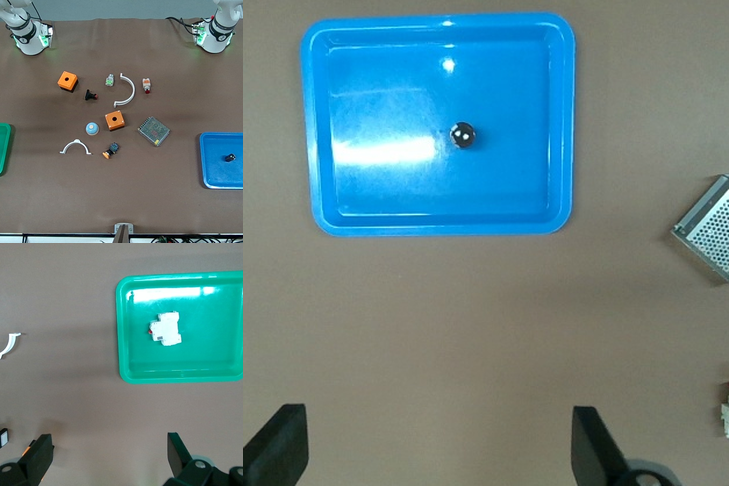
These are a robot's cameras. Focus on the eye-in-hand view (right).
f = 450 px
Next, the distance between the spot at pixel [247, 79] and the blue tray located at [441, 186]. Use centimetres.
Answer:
~28.5 cm
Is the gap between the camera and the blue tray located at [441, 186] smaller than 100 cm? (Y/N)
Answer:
Y
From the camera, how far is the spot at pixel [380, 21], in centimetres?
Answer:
~54.0 cm
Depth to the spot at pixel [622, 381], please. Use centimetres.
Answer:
~64.2 cm
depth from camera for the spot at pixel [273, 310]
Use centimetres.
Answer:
~61.7 cm
